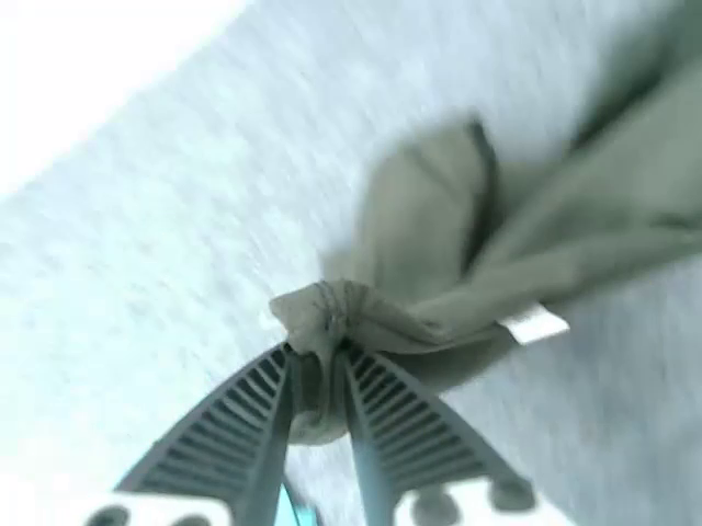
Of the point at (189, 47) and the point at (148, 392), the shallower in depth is the point at (148, 392).
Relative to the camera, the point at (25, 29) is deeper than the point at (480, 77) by 5.9 cm.
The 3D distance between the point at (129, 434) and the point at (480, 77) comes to 35.0 cm.
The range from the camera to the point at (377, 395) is 10.9 cm.
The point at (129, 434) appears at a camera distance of 36.2 cm.
